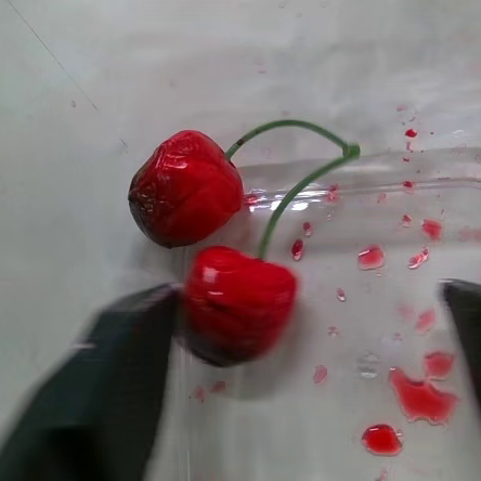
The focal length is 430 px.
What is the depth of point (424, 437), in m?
0.10
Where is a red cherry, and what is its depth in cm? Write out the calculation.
Location: (239, 295)
Opposite edges: (215, 364), (252, 258)
Apparent size = √((252 − 215)² + (364 − 258)²) = 112 px
Real size ≈ 2.8 cm
Distance from the camera = focal length × real size / apparent size = 430 × 2.8 / 112 = 10.8 cm
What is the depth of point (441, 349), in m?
0.11
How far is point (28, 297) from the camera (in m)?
0.13
